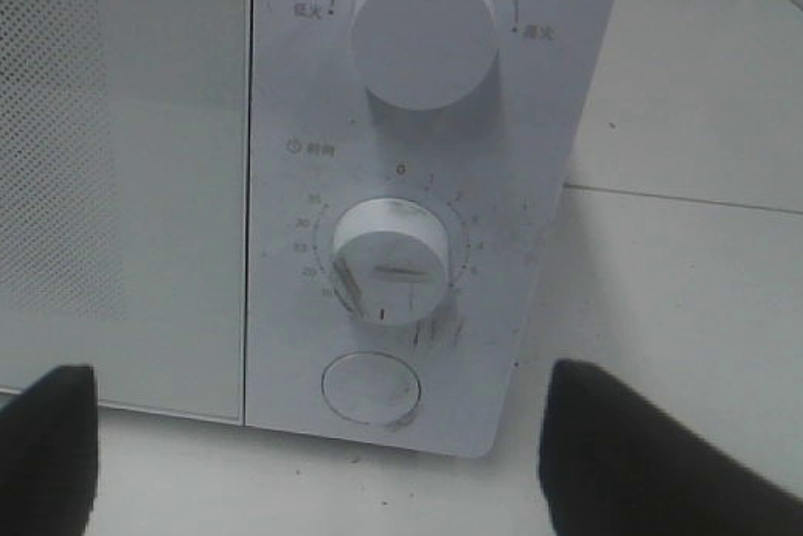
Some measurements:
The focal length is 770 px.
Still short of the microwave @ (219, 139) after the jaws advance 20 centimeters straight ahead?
No
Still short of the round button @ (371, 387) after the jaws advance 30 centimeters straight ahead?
No
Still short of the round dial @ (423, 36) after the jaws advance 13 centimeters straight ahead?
No
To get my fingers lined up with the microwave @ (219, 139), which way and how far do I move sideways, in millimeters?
Just about 28 millimeters left.
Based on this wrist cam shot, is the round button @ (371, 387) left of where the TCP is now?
No
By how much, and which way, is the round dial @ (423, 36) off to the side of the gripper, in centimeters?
It comes to 2.7 centimeters right.
